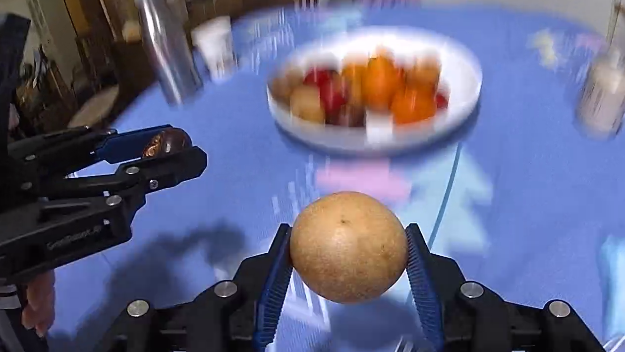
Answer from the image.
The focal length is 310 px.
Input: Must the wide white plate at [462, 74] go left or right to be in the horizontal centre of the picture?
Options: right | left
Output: left
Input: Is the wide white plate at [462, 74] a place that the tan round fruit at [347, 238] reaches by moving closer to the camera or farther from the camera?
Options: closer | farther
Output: farther
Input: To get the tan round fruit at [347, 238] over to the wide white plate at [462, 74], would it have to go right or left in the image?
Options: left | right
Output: right
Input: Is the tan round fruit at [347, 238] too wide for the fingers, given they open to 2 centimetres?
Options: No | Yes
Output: Yes
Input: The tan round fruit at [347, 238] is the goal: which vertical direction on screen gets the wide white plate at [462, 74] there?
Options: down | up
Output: down
